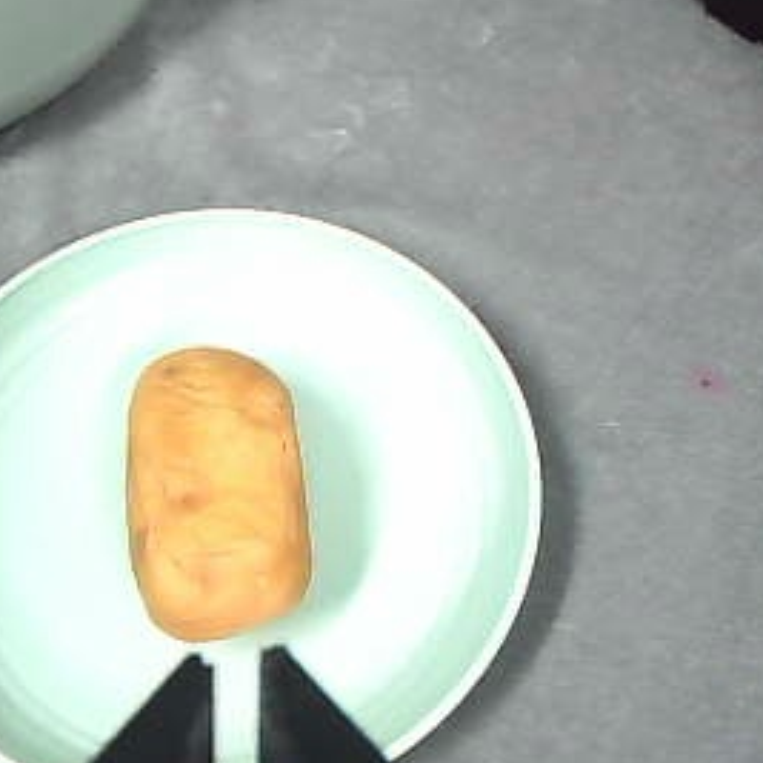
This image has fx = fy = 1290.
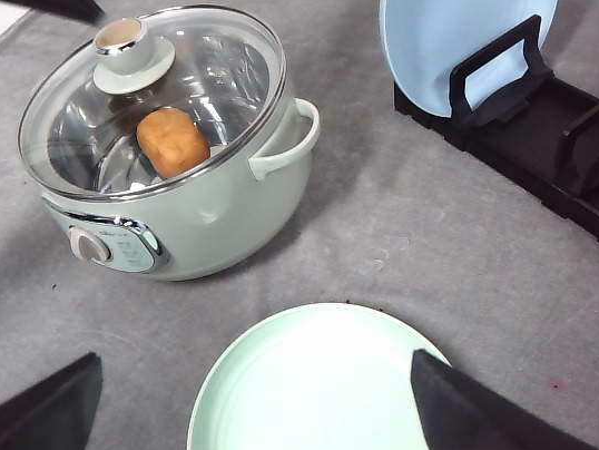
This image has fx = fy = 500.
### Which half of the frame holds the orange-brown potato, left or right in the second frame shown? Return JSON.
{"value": "left"}

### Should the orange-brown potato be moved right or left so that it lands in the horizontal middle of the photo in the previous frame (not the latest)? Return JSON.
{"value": "right"}

